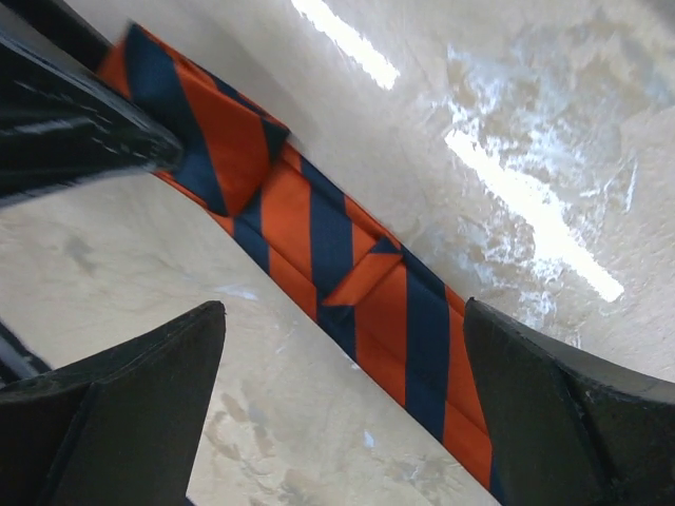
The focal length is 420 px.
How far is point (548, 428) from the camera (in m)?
0.086
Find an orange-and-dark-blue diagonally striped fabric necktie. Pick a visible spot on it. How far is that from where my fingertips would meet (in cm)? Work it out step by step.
Where the fingertips would meet: at (341, 309), depth ~ 14.9 cm
Orange-and-dark-blue diagonally striped fabric necktie: at (375, 299), depth ~ 19.1 cm
Ahead = object depth - fingertip depth = 19.1 - 14.9 = 4.2 cm
Right of the fingertips ~ 1.5 cm
Down from the fingertips ~ 0.1 cm
Total distance = sqrt(ahead**2 + right**2 + down**2) = sqrt(4.2**2 + 1.5**2 + 0.1**2) = 4.5 cm
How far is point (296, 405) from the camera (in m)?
0.217
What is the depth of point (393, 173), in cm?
18.8
